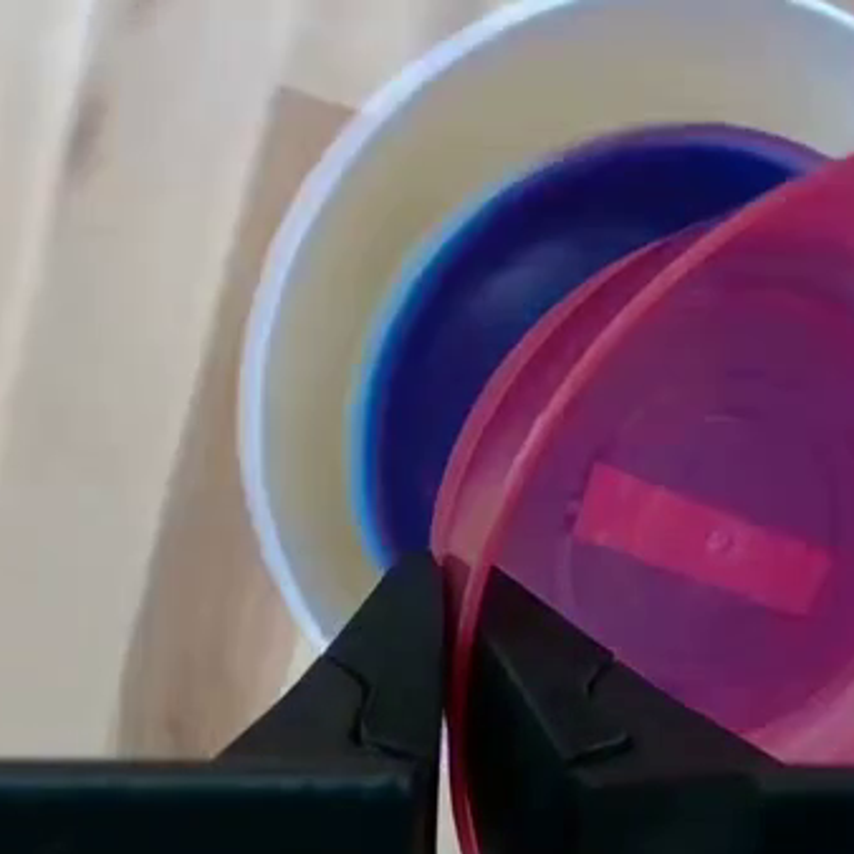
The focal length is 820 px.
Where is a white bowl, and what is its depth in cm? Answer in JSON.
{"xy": [559, 72], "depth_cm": 15.3}
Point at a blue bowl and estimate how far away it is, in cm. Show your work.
Pixel: (650, 180)
Opposite edges: (355, 464), (701, 127)
Size in pixels = √((701 - 355)² + (464 - 127)²) = 483 px
True size ≈ 9.3 cm
Distance from the camera = focal length × true size / size in pixels = 820 × 9.3 / 483 = 15.8 cm
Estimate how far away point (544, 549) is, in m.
0.130
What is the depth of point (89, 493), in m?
0.215
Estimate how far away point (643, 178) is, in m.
0.163
